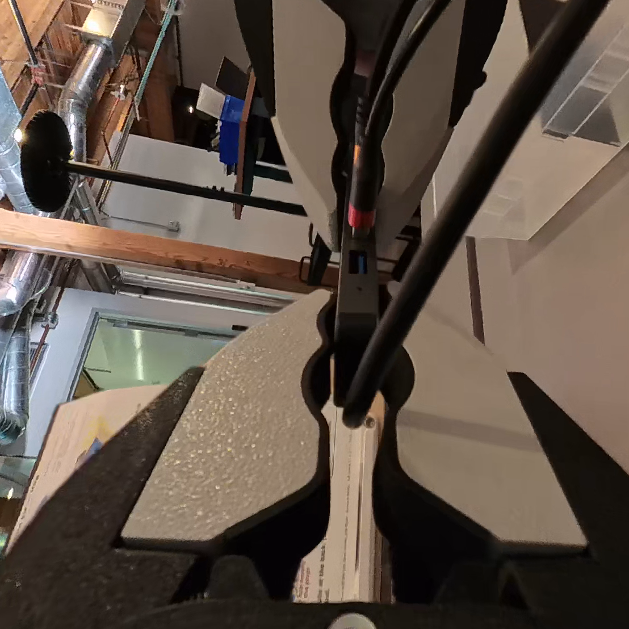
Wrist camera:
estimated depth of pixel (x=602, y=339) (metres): 0.339
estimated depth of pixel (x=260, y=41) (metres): 0.166
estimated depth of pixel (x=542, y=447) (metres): 0.074
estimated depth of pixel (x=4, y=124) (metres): 2.990
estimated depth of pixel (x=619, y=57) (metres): 0.280
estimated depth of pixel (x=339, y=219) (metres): 0.179
